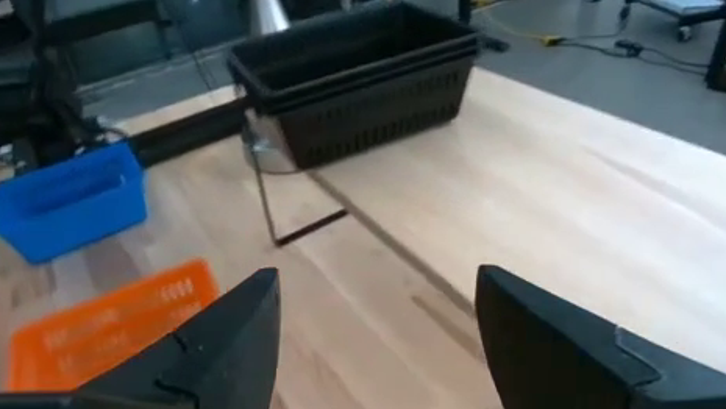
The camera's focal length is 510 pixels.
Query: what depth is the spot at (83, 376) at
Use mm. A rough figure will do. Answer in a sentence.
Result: The camera sees the spot at (83, 376) at a depth of 401 mm.
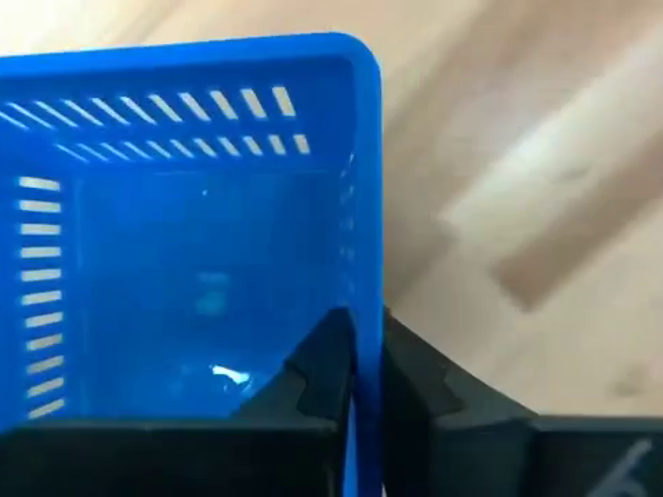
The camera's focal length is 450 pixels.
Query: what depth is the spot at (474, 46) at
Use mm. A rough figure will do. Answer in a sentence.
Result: The camera sees the spot at (474, 46) at a depth of 150 mm.
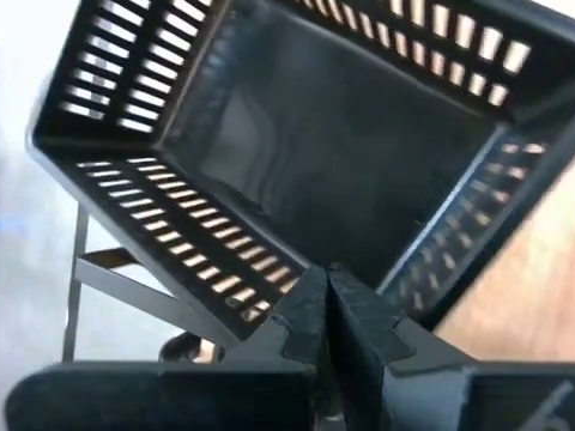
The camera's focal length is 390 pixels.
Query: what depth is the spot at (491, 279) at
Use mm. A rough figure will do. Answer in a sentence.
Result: The camera sees the spot at (491, 279) at a depth of 263 mm.
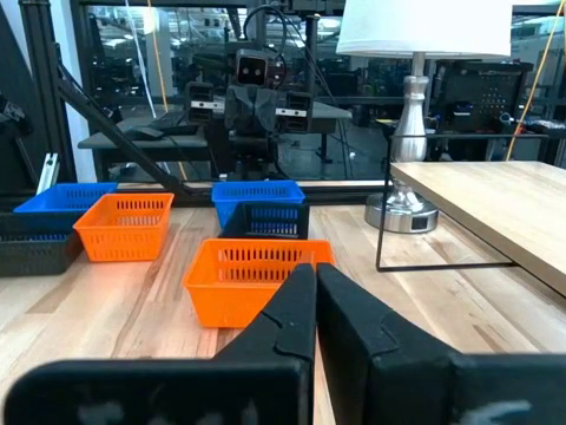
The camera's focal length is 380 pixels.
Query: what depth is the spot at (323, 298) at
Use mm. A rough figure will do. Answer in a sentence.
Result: The camera sees the spot at (323, 298) at a depth of 86 mm.
